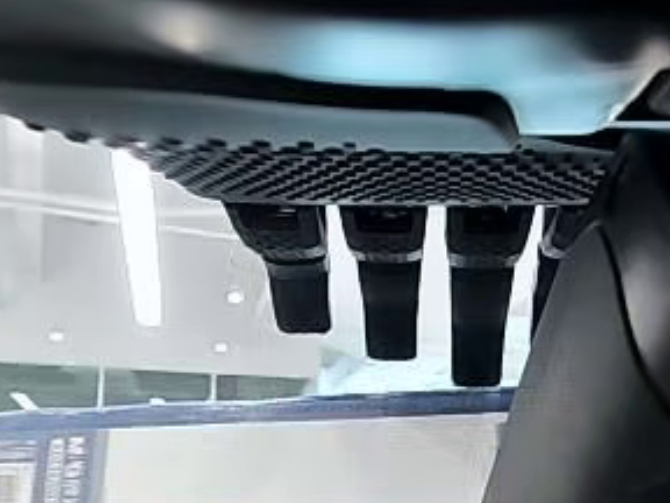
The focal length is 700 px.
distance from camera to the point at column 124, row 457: 194 mm
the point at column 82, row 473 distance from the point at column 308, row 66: 166 mm
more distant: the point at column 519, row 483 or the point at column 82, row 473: the point at column 82, row 473
